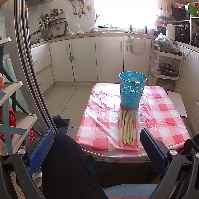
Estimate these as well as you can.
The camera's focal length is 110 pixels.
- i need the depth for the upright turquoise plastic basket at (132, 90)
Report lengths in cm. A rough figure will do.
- 45 centimeters
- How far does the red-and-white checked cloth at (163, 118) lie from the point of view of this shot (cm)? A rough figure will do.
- 45 centimeters
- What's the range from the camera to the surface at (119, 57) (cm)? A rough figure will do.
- 131 centimeters
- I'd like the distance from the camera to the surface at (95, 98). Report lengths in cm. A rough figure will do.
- 61 centimeters
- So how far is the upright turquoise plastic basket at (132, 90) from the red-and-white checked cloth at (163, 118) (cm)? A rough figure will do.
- 21 centimeters
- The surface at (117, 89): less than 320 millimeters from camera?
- no
